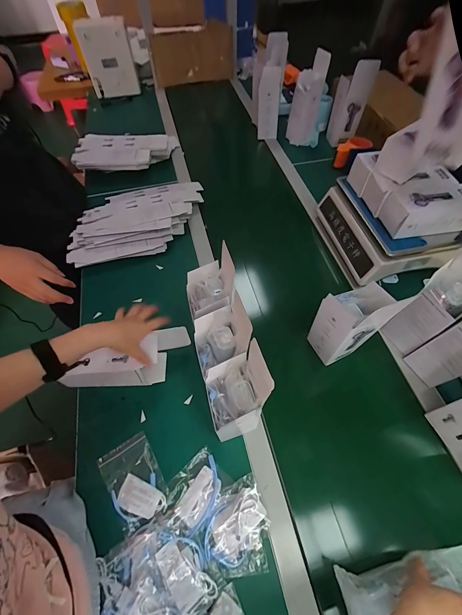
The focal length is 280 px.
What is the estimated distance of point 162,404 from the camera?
1.810 ft

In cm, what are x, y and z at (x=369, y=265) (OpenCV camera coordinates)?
(31.1, -9.5, 63.5)

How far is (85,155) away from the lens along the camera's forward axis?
89.2cm

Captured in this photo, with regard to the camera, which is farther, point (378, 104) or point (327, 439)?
point (378, 104)

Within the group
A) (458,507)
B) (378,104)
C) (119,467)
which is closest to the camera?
(119,467)

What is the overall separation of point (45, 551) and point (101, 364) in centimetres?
27.7

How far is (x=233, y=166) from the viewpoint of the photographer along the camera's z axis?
3.846 ft

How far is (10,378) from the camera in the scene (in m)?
0.37

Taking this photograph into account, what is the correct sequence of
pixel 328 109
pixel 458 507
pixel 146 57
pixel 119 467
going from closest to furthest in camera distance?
pixel 119 467 → pixel 458 507 → pixel 328 109 → pixel 146 57

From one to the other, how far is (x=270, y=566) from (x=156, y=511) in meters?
0.19

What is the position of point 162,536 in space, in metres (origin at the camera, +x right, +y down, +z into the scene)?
(-0.105, 0.350, 0.433)

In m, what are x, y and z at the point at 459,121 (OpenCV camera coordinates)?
(0.311, -0.253, 0.385)

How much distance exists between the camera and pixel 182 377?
57.5 cm

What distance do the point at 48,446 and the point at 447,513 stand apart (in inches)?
41.01

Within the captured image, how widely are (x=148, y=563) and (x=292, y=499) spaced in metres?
0.41

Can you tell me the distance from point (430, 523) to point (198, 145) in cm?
122.8

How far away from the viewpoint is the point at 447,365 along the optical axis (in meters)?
0.49

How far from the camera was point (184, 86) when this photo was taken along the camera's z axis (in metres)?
1.24

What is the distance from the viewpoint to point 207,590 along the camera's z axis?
1.320 ft

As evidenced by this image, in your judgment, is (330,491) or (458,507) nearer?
(458,507)

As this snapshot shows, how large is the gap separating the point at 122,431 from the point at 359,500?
0.56 metres

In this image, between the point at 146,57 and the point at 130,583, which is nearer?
the point at 130,583

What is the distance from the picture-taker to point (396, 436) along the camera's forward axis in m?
0.67
